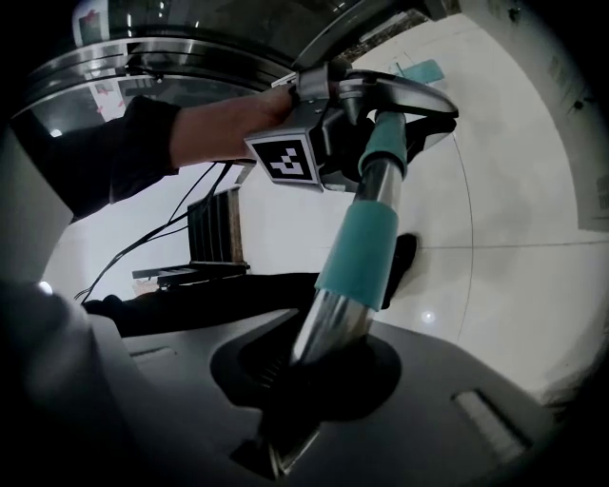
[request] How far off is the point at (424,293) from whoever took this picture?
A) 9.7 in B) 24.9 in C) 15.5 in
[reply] C
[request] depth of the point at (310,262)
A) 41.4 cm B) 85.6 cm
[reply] B
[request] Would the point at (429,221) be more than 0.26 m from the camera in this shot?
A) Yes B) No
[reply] A
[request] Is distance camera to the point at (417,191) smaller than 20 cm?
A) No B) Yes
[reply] A
